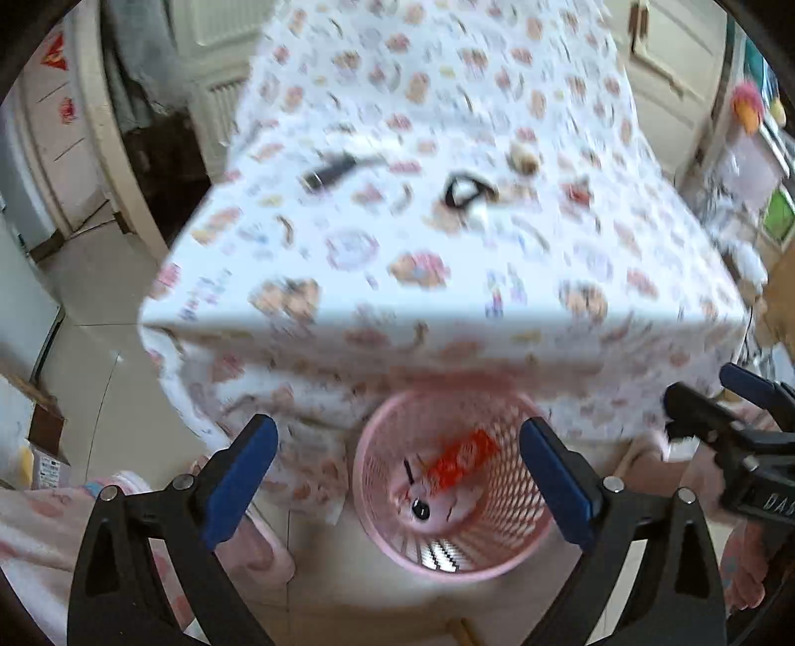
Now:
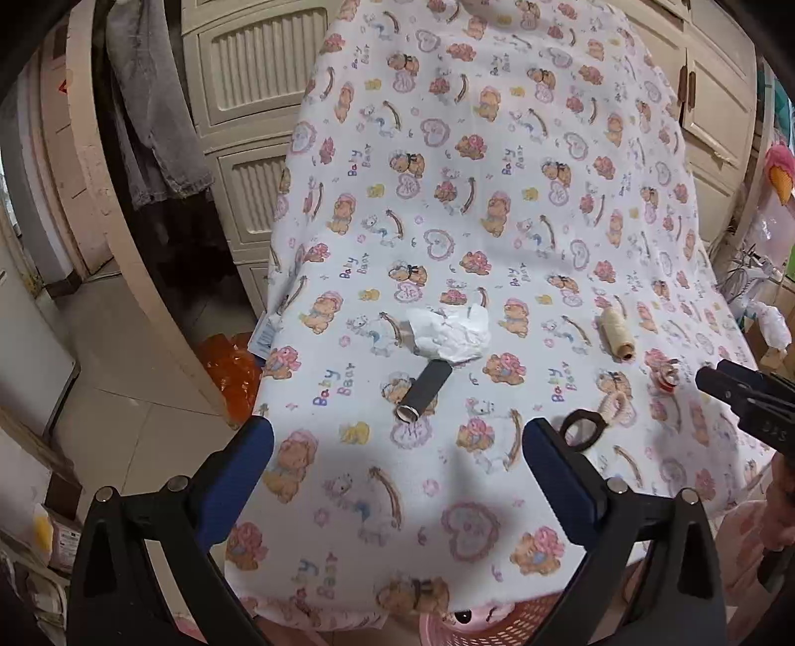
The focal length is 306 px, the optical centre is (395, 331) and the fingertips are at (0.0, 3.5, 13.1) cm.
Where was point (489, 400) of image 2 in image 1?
[385, 181]
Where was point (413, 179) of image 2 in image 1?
[350, 71]
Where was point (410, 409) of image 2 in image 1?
[314, 178]
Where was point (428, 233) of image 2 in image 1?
[361, 107]
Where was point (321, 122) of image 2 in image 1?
[277, 34]
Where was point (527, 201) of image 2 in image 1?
[446, 79]
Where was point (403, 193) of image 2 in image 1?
[342, 81]
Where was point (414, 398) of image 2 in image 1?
[320, 175]
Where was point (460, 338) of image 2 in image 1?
[364, 143]
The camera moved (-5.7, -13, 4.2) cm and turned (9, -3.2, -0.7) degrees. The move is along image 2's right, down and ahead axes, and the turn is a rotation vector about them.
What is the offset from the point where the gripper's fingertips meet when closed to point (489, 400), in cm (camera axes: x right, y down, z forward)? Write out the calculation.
Same point in image 1: (385, 181)
Lens distortion: too large to triangulate
Estimated depth ~ 19.7 cm
Right of the camera ~ 6.3 cm
Down from the camera ~ 4.6 cm
Offset = (right, down, depth) - fingertips = (6.3, 4.6, 19.7) - (0.0, 3.5, 13.1) = (6.3, 1.1, 6.6) cm
Between the fingers? no
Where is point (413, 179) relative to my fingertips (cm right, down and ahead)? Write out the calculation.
Same point in image 1: (350, 71)
Lens distortion: too large to triangulate
Estimated depth ~ 30.0 cm
Right of the camera ~ 1.9 cm
Down from the camera ~ -16.4 cm
Offset = (right, down, depth) - fingertips = (1.9, -16.4, 30.0) - (0.0, 3.5, 13.1) = (1.9, -19.9, 16.9) cm
Between the fingers? no
